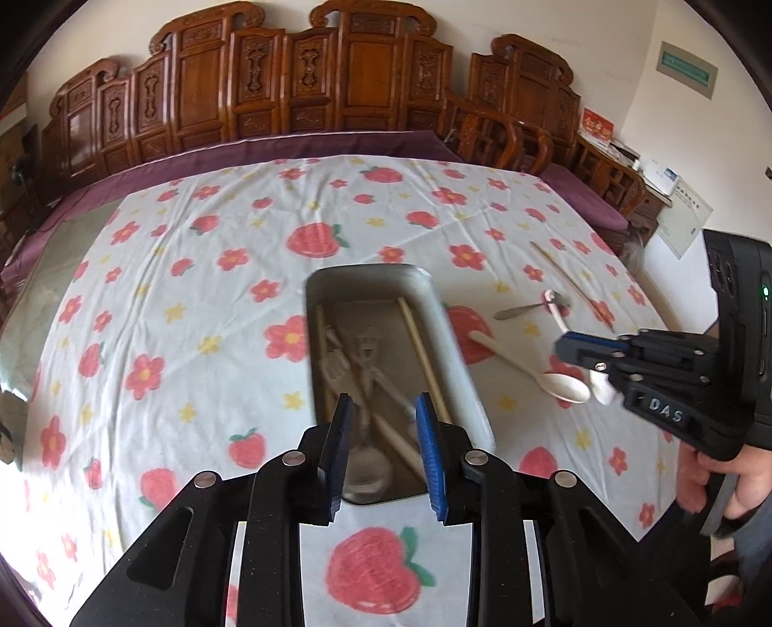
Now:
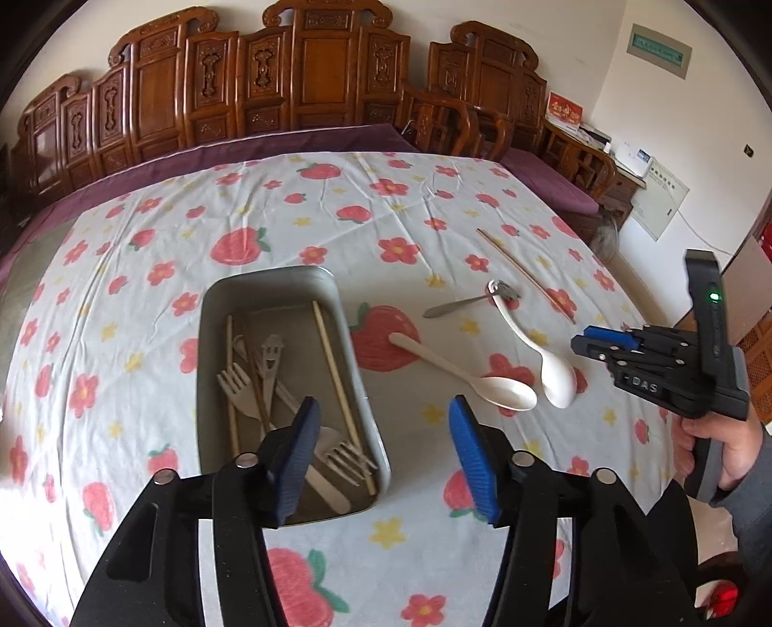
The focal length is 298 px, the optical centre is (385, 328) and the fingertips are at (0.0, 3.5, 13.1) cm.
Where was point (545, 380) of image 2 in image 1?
[593, 379]
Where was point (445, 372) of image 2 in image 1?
[515, 367]
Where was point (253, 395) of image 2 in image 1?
[353, 383]
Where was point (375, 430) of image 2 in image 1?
[481, 410]
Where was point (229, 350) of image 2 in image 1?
[322, 338]
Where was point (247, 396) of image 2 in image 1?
[347, 383]
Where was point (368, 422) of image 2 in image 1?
[465, 405]
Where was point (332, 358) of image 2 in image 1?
[422, 349]
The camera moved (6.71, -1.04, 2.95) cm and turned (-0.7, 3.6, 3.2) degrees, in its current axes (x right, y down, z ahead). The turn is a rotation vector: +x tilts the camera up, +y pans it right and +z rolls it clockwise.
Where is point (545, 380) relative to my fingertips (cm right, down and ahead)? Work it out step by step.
Match in image 1: (593, 379)
Lens distortion: too large to triangulate
Depth ≈ 26.9 cm
Right of the camera ≈ 16.3 cm
Down from the camera ≈ 5.3 cm
From the fingertips = (right, down, depth) - fingertips = (16.3, 5.3, 26.9) - (0.0, 3.5, 13.1) = (16.3, 1.8, 13.8) cm
Between the fingers? no
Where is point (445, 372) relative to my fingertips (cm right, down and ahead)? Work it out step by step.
Match in image 1: (515, 367)
Lens distortion: too large to triangulate
Depth ≈ 27.9 cm
Right of the camera = (x - centre x) · depth / focal length = (445 - 385) · 27.9 / 298 = 5.6 cm
Down from the camera = (y - centre y) · depth / focal length = (372 - 328) · 27.9 / 298 = 4.1 cm
From the fingertips = (right, down, depth) - fingertips = (5.6, 4.1, 27.9) - (0.0, 3.5, 13.1) = (5.6, 0.6, 14.8) cm
Between the fingers? no
